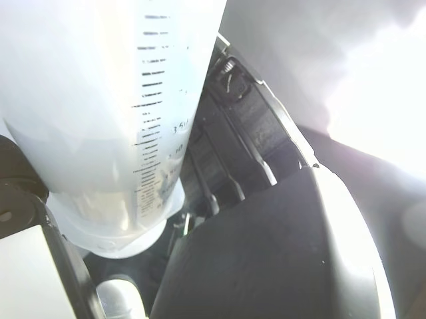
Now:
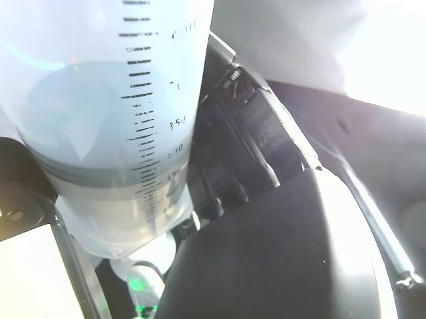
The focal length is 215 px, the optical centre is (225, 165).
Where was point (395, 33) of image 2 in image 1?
[374, 88]
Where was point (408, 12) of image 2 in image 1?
[386, 73]
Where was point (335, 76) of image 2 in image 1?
[320, 116]
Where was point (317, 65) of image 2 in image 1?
[306, 104]
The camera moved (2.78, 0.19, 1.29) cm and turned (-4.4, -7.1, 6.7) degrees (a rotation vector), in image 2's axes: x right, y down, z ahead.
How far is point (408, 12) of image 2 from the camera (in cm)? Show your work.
Same point in image 1: (386, 73)
Lens distortion: too large to triangulate
Estimated depth ≈ 24.9 cm
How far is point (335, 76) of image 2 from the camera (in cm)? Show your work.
Same point in image 1: (320, 116)
Lens distortion: small
With the camera's turn undone = (320, 116) rotated by (4.4, 7.1, -6.7) degrees = (348, 81)
Disparity in x = 348 - 335 = 13 px
Pixels from centre = 348 - 225 = 123 px
Depth = (focal length * move right - pixels from centre * move ahead) / disparity = (215 * 2.78 - 123 * 1.29) / 13 = (597.7 - 158.67) / 13 = 439.03 / 13 = 33.8 cm
